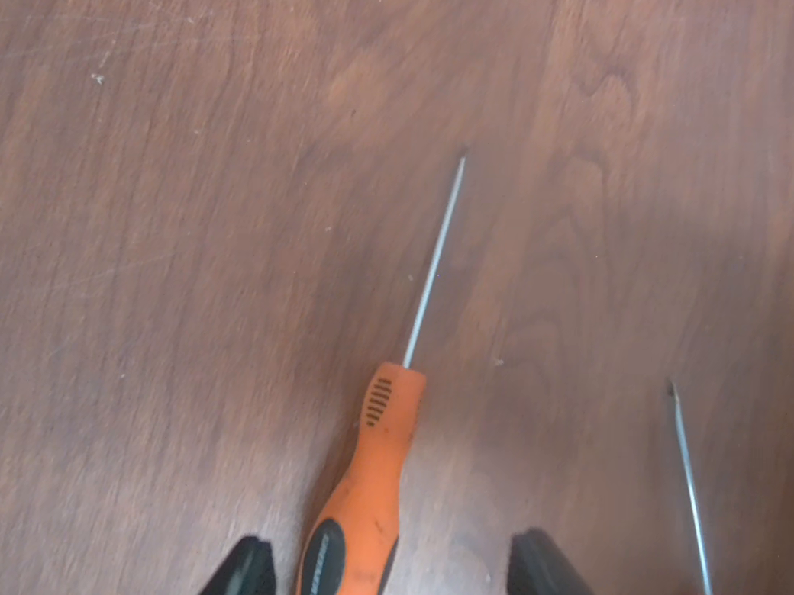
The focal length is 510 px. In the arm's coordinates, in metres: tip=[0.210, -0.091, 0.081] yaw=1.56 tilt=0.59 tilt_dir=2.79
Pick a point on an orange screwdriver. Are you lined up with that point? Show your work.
Orange screwdriver: at (376, 469)
Going straight down, the gripper lands at: (354, 457)
Gap right in the picture ≈ 0.007 m
Gap up in the picture ≈ -0.003 m
Picture right, in the arm's axes = (cos(yaw), sin(yaw)) = (cos(1.56), sin(1.56)) = (0.011, 1.000)
Picture up, in the arm's axes = (-sin(yaw), cos(yaw)) = (-1.000, 0.011)
Move = gap right · picture right + gap up · picture up = 0.007 · (0.011, 1.000) + (-0.003) · (-1.000, 0.011) = (0.003, 0.007) m
Goal = tip + move = (0.210, -0.091) + (0.003, 0.007) = (0.213, -0.084) m
Length of the move = √(0.003² + 0.007²) = 0.008 m
Lined up (within 0.02 m)? 0.008 < 0.02, so yes
